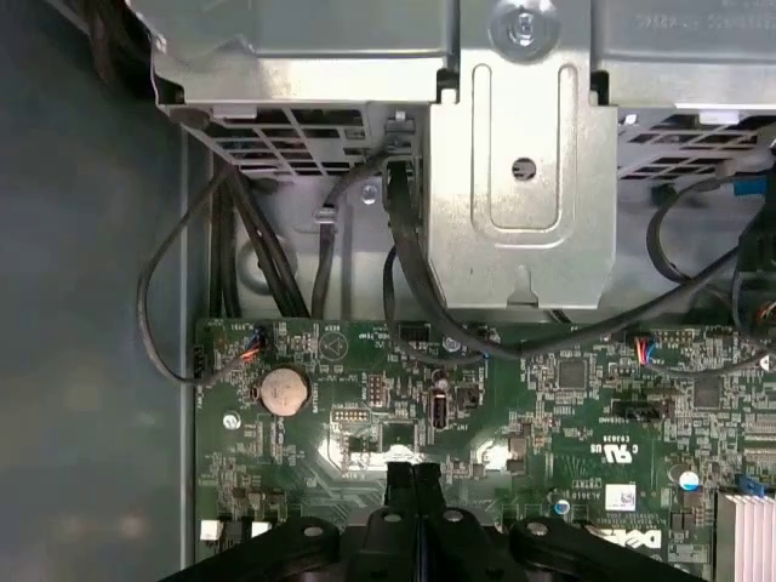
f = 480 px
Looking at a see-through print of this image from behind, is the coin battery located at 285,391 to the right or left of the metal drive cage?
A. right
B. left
A
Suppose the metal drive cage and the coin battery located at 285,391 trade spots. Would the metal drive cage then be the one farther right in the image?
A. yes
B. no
B
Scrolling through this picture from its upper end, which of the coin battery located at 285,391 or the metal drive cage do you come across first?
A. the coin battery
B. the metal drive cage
B
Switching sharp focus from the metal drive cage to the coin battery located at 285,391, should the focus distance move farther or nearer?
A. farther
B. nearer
A
